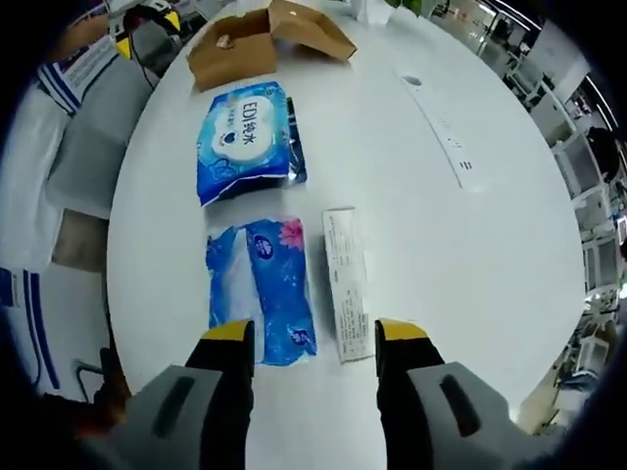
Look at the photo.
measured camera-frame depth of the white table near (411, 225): 223 mm.
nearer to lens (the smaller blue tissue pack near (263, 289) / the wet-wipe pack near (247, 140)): The smaller blue tissue pack.
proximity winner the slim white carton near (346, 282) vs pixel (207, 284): The slim white carton near (346, 282).
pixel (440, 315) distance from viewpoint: 195 mm.
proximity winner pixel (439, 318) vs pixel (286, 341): Pixel (286, 341).
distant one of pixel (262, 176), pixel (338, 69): Pixel (338, 69).
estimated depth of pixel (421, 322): 195 mm.
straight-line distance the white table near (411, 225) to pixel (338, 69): 323 mm.
